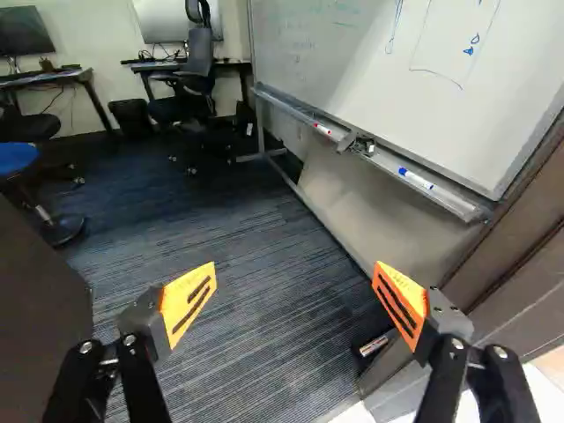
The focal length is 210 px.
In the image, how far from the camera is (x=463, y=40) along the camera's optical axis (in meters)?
0.460

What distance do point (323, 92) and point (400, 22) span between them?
0.422 m

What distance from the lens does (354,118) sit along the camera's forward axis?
33.03 inches

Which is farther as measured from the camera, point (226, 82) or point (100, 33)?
point (226, 82)

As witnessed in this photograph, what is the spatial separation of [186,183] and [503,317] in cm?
199.7

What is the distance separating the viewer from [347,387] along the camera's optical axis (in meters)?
0.782

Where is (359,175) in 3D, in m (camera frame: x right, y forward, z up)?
(0.359, 1.077, 0.227)

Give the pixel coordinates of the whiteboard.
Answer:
(423, 70)

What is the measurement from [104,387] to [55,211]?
2165mm

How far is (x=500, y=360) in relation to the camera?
0.307 ft

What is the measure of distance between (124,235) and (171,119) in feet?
3.275

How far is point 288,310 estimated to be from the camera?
0.998 metres

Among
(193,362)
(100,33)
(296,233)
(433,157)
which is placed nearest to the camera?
(433,157)

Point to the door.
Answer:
(39, 325)

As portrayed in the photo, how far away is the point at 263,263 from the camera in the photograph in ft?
3.945

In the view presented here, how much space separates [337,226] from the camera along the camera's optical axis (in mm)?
1349

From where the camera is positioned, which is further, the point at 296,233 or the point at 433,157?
the point at 296,233

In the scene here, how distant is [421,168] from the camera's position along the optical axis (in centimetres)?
65.1

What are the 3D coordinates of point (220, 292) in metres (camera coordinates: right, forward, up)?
(-0.352, 1.066, -0.366)
